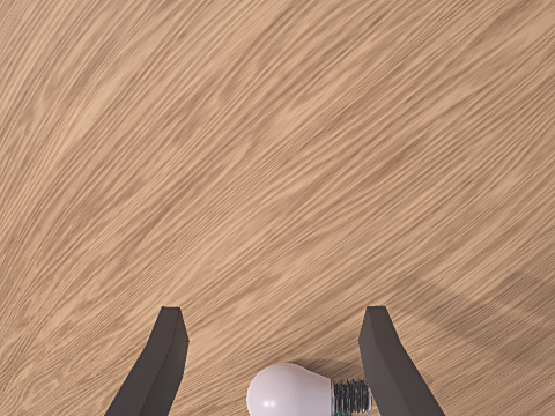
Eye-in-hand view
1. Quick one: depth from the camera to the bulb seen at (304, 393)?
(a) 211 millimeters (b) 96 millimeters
(a)
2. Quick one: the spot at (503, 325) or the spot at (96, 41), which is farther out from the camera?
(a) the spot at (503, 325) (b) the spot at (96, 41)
(a)
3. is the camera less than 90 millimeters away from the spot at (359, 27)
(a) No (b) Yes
(a)
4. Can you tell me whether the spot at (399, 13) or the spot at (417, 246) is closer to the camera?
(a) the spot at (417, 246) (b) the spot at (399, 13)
(b)
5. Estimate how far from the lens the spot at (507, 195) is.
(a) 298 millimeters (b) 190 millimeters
(b)
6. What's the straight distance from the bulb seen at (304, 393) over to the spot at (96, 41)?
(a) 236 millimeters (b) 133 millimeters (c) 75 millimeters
(a)
